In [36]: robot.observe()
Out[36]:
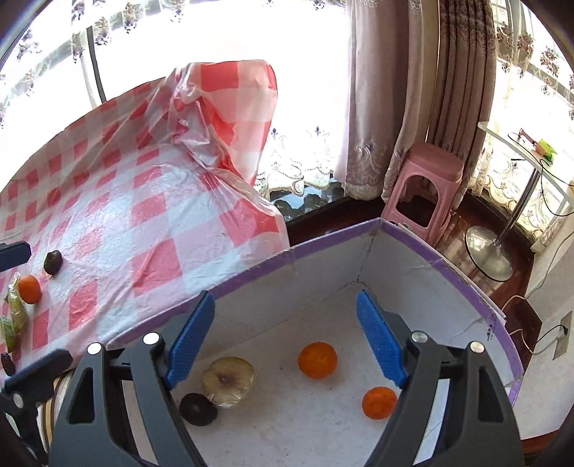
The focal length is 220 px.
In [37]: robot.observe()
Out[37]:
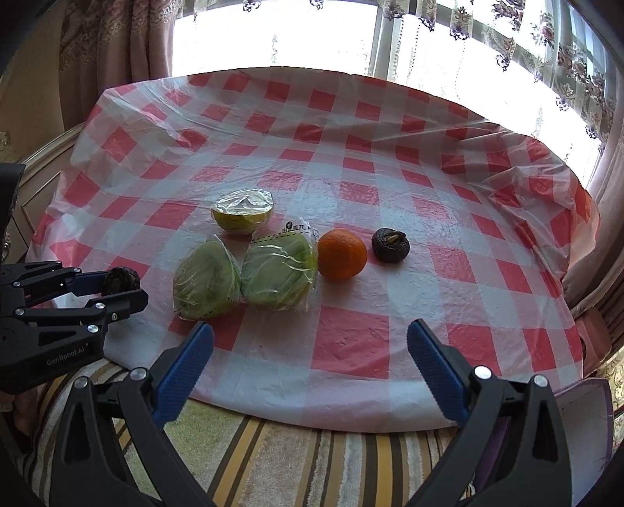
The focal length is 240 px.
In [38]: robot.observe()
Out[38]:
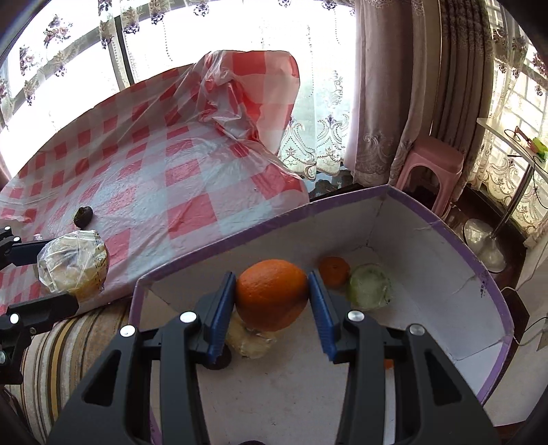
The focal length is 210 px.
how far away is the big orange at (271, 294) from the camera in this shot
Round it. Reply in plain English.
About 4 inches from the camera.
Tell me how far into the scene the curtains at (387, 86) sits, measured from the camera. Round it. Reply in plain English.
About 25 inches.
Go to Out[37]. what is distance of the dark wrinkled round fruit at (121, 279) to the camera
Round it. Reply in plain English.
Somewhere near 6 inches.
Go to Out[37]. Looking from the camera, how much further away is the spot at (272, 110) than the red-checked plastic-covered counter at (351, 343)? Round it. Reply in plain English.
Roughly 12 inches farther from the camera.
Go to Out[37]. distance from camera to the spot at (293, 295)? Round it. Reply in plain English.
6 inches from the camera.
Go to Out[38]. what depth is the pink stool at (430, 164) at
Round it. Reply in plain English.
It's 29 inches away.
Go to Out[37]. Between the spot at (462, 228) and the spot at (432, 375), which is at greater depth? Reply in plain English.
the spot at (462, 228)
